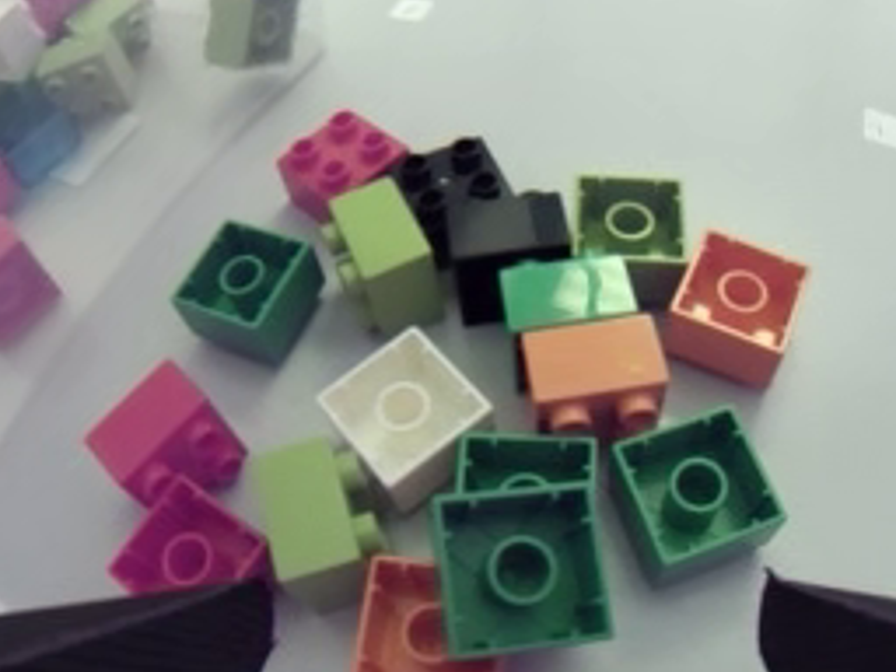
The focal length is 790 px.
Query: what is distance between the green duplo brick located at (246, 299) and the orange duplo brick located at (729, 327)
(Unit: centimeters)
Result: It's about 13.2 centimeters.
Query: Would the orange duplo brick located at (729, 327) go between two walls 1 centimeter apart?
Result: No
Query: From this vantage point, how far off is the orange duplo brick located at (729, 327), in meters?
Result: The orange duplo brick located at (729, 327) sits about 0.195 meters away.
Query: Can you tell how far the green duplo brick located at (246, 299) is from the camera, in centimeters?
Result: Roughly 21.5 centimeters.
